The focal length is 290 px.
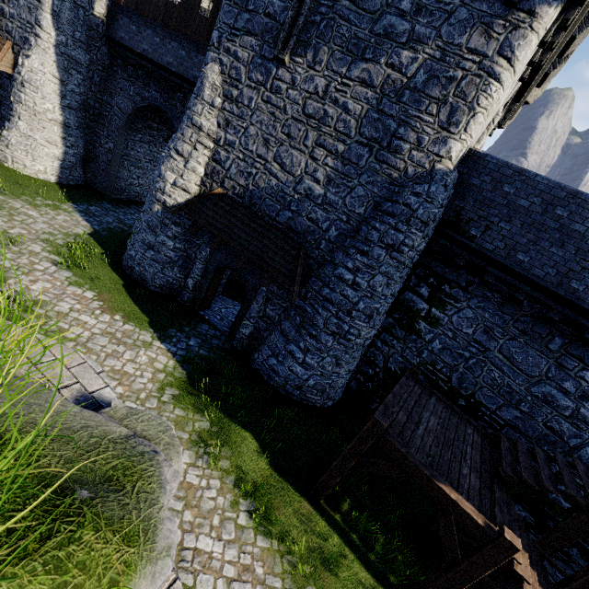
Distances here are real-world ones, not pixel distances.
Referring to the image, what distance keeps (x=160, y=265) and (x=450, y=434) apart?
12.4 metres

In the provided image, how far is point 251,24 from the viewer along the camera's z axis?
33.0 feet

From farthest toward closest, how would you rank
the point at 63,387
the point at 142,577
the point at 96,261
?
the point at 96,261 > the point at 63,387 > the point at 142,577

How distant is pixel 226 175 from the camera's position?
454 inches

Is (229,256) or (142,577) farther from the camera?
(229,256)

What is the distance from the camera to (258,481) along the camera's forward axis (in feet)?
25.5

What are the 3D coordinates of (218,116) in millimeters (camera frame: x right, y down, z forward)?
(-2890, -6779, 11211)

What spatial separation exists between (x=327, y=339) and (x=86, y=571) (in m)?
9.05

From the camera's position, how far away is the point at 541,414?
9375 mm

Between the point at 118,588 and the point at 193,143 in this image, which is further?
the point at 193,143

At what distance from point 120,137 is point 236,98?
11.1 metres

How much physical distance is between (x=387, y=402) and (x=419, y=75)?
30.0 ft

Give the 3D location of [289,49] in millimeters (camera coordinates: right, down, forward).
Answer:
(-165, -7983, 9586)

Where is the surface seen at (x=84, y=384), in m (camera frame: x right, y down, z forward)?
(-2.05, 0.87, 2.87)

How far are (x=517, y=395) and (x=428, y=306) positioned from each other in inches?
155

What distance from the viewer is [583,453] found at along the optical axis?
8891 millimetres

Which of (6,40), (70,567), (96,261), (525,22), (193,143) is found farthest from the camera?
(6,40)

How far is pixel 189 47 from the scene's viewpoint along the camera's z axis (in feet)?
47.0

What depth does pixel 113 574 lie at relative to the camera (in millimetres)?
1294

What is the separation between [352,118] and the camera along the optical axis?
928cm

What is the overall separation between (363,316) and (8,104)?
74.2 ft

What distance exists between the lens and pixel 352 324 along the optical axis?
976 centimetres

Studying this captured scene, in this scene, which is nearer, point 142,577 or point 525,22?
point 142,577
